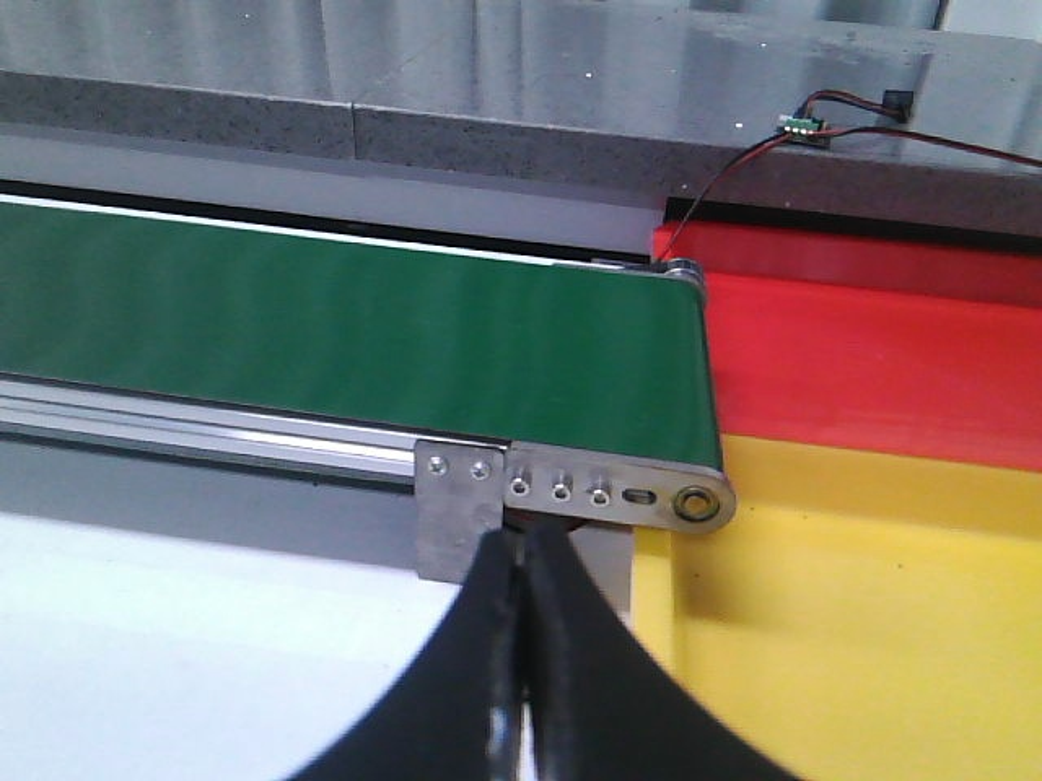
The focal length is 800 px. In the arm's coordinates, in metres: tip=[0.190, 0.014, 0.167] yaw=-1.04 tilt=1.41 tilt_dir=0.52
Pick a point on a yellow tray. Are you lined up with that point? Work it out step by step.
Yellow tray: pixel (855, 625)
Going straight down, the gripper lands: below the picture
Offset right in the picture ≈ 0.133 m
Offset up in the picture ≈ 0.135 m
Picture right, in the arm's axes = (cos(yaw), sin(yaw)) = (cos(-1.04), sin(-1.04)) = (0.506, -0.862)
Picture up, in the arm's axes = (-sin(yaw), cos(yaw)) = (0.862, 0.506)
Move = offset right × picture right + offset up × picture up = 0.133 × (0.506, -0.862) + 0.135 × (0.862, 0.506) = (0.184, -0.046) m
Target = tip + move = (0.190, 0.014) + (0.184, -0.046) = (0.374, -0.032) m
Length of the move = √(0.184² + (-0.046)²) = 0.190 m
Lined up (within 0.02 m)? 0.190 ≥ 0.02, so no
